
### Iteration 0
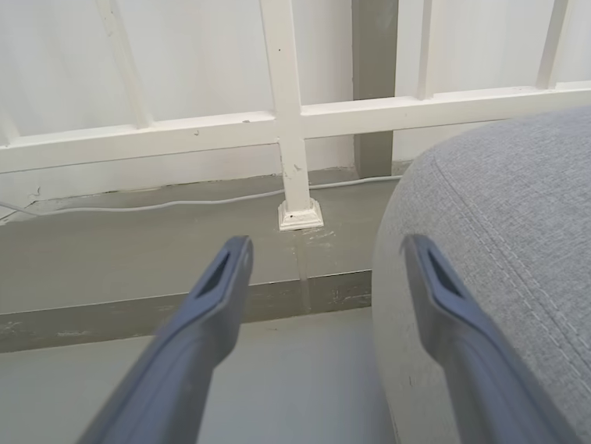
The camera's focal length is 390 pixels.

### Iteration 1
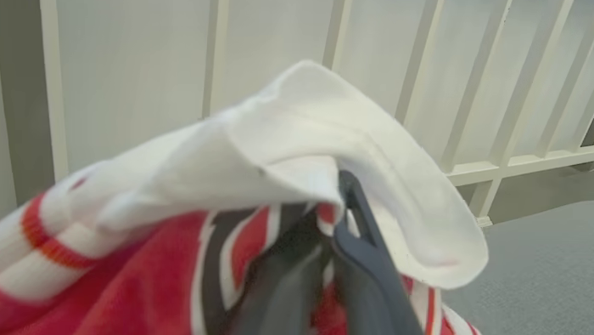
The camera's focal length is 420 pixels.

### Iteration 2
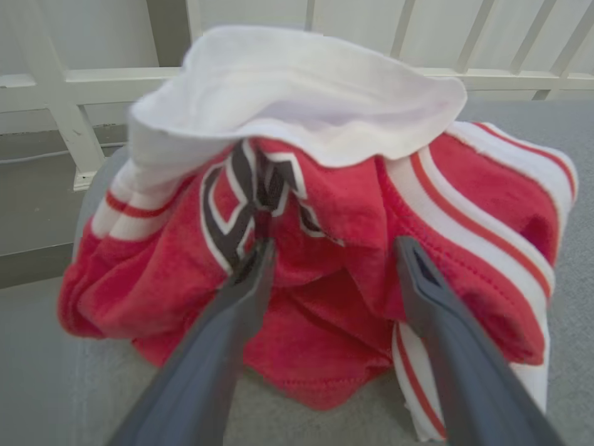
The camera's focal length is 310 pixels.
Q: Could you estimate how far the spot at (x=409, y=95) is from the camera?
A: ~11.2 cm
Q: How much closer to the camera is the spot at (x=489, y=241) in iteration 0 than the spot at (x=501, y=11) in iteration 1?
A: 60.9 cm
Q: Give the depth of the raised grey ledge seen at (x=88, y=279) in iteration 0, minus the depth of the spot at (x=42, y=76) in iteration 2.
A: 13.0 cm
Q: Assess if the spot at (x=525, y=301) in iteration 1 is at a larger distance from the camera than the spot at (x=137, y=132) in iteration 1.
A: no
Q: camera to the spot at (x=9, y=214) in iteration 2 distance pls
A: ~44.9 cm
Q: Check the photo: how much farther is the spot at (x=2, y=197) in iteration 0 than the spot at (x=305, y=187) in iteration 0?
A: ~18.0 cm
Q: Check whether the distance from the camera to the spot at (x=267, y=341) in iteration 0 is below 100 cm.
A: yes
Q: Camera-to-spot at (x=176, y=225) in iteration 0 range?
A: ~66.8 cm
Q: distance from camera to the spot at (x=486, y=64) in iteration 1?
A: ~85.2 cm
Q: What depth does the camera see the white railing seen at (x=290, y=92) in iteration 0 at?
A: ~51.9 cm
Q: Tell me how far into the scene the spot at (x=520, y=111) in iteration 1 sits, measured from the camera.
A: ~99.6 cm
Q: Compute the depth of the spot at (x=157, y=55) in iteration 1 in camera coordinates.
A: ~73.7 cm
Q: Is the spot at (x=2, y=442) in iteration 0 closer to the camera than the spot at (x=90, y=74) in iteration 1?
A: yes
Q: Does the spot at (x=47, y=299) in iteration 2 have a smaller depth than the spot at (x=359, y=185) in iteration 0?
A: yes
